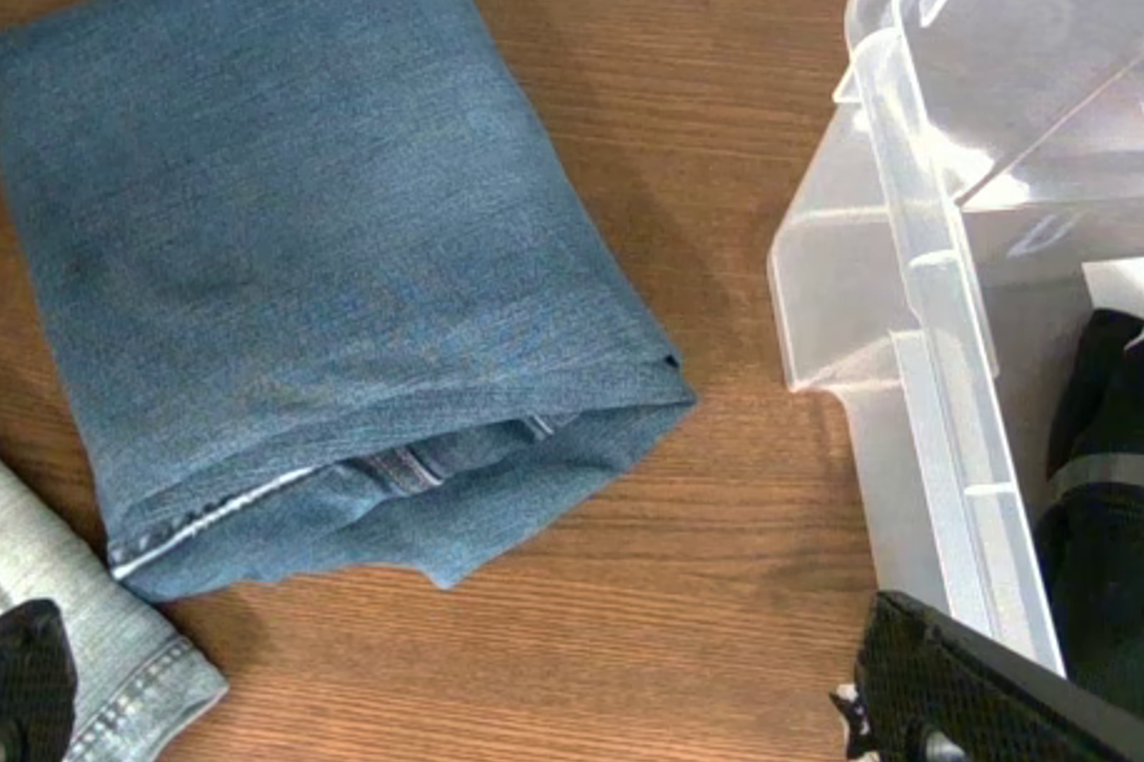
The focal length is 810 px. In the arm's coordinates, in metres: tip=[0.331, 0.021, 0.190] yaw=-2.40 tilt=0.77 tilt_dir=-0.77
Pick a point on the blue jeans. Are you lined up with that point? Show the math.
Blue jeans: pixel (365, 353)
Going straight down, the gripper lands at: (497, 625)
Error right in the image ≈ -0.040 m
Error up in the image ≈ 0.082 m
Image right, in the arm's axes = (cos(yaw), sin(yaw)) = (cos(-2.40), sin(-2.40)) = (-0.737, -0.675)
Image up, in the arm's axes = (-sin(yaw), cos(yaw)) = (0.675, -0.737)
Move = error right × image right + error up × image up = -0.040 × (-0.737, -0.675) + 0.082 × (0.675, -0.737) = (0.085, -0.033) m
New position = tip + move = (0.331, 0.021) + (0.085, -0.033) = (0.416, -0.012) m
Distance to move = √(0.085² + (-0.033)²) = 0.091 m
Lined up (within 0.02 m)? 0.091 ≥ 0.02, so no
